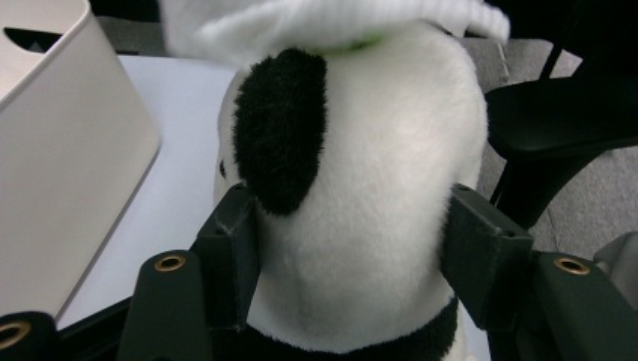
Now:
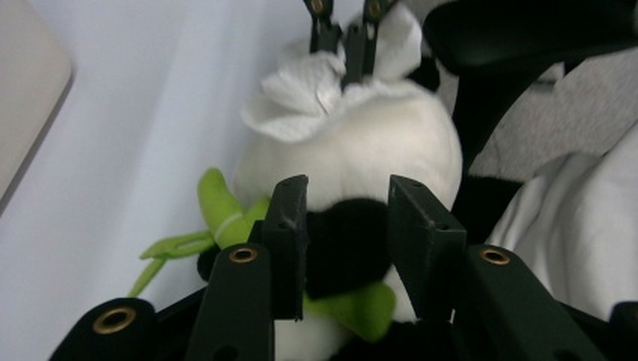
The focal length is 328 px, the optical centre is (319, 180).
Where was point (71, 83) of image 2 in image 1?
[156, 155]
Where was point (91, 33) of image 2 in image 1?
[176, 112]
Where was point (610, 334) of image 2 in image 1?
on the gripper
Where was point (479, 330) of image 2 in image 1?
on the gripper
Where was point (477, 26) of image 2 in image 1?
[528, 112]
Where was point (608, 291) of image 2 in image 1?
out of view
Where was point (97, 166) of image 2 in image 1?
[170, 231]
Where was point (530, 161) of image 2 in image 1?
[590, 230]
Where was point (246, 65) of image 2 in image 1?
hidden
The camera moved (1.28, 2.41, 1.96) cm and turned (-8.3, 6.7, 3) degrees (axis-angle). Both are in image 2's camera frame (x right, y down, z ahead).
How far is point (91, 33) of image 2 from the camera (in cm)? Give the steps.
Match in image 1: (176, 112)
Lens distortion: small
With the camera's turn undone = (176, 112) rotated by (8.3, -6.7, -3) degrees = (115, 64)
Shift in y = 64 − 33 = 31 px
Pixels from centre = 64 − 180 = -116 px
Depth = (focal length × move down − pixels from centre × move ahead) ÷ shift = (328 × 2.41 − (-116) × 1.96) ÷ 31 = (790.48 − (-227.36)) ÷ 31 = 1017.84 ÷ 31 = 32.8 cm
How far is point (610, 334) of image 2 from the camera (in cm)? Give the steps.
Match in image 1: it moves with the camera, so can't triangulate
Estimated depth ≈ 5.8 cm
